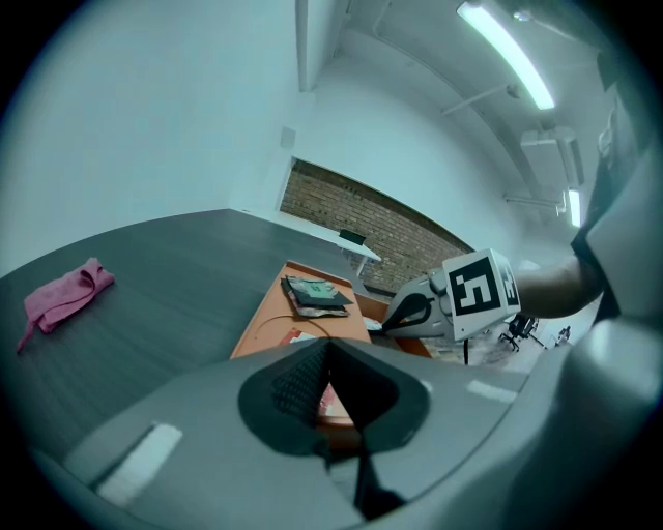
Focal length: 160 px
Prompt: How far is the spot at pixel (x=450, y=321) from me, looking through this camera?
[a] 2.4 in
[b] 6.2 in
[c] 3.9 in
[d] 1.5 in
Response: [b]

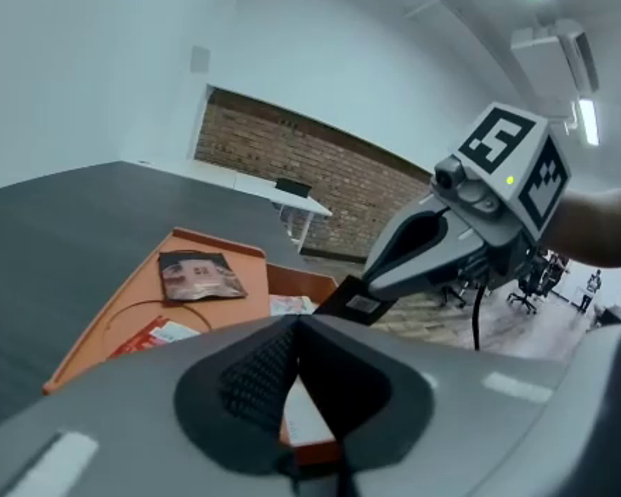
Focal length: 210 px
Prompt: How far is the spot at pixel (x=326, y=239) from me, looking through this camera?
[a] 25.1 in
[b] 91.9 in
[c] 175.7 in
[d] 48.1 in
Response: [b]

